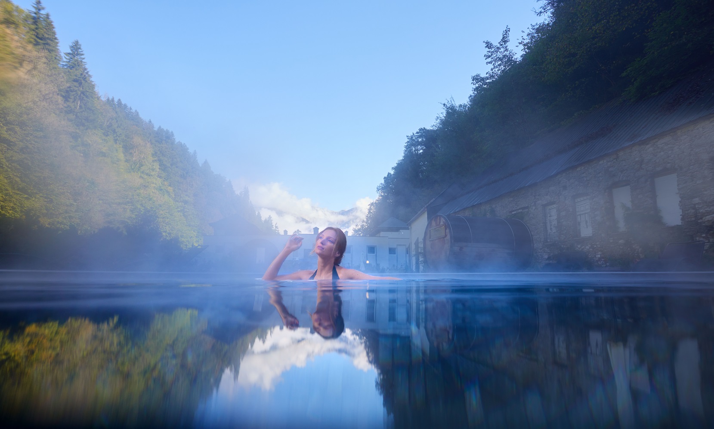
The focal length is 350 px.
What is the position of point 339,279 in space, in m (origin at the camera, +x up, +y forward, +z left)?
(-0.82, 4.48, 0.22)

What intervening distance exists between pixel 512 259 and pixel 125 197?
27.3 meters

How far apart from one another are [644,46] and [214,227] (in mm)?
42352

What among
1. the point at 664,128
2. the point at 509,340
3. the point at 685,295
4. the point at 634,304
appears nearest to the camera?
the point at 509,340

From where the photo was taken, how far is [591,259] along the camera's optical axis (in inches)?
426

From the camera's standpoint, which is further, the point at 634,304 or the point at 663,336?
the point at 634,304

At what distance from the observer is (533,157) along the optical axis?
16.0 m

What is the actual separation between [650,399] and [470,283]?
333 centimetres

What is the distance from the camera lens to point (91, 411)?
437 millimetres

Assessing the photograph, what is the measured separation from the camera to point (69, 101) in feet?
88.1

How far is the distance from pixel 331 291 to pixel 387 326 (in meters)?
1.36

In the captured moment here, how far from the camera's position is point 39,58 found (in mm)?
25656

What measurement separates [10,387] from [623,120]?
14.5 m

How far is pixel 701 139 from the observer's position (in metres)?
7.89

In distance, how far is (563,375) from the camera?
558 mm

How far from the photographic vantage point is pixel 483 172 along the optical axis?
21984mm

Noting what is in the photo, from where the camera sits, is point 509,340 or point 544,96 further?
point 544,96

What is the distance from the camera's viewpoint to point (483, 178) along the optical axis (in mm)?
20297

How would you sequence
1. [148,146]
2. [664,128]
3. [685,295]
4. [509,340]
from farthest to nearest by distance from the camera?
[148,146] → [664,128] → [685,295] → [509,340]

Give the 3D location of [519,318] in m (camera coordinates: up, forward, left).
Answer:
(-0.33, 1.11, -0.51)

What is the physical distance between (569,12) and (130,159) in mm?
36364

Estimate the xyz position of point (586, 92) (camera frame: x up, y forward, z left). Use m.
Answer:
(5.94, 17.20, -11.20)

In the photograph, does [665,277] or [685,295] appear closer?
[685,295]
